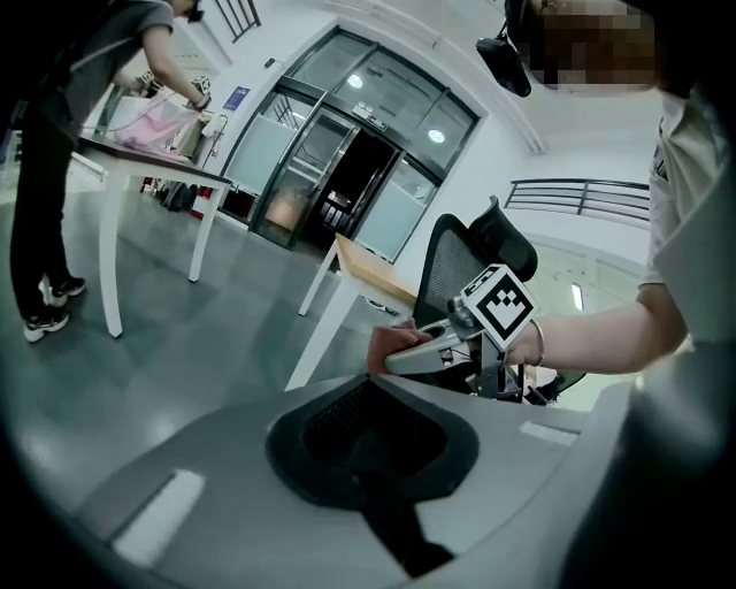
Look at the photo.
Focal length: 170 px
| camera-to-spot at (355, 315) distance | 2.01 m |
| the wood-topped table at (374, 270) camera range | 0.47 m |
| which nearer the spot at (250, 249) or the spot at (397, 265) | the spot at (250, 249) |
| 3D distance between the wood-topped table at (374, 270) and the spot at (245, 219) | 3.07 m |
| the spot at (283, 255) camera range | 2.41 m |
